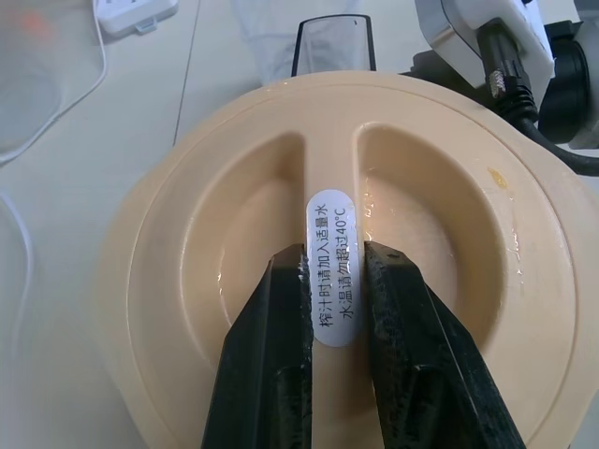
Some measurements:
The distance from the camera to the pale-orange round lid at 317,272 is 9.0 centimeters.
When the spot at pixel 415,412 and the spot at pixel 51,93 are compared by distance to the camera, the closer is the spot at pixel 415,412.
The z-distance from the camera to the spot at pixel 182,19 is 40.4 centimeters.
Relative to the camera, the spot at pixel 552,296 sits at a depth of 8.9 centimeters.
The pale-orange round lid at 317,272 and the spot at pixel 150,289 are 4.8 centimeters apart.
In camera coordinates, the spot at pixel 530,97 has a depth of 11.1 centimeters.
The spot at pixel 513,147 appears at a camera distance of 10.6 centimeters.
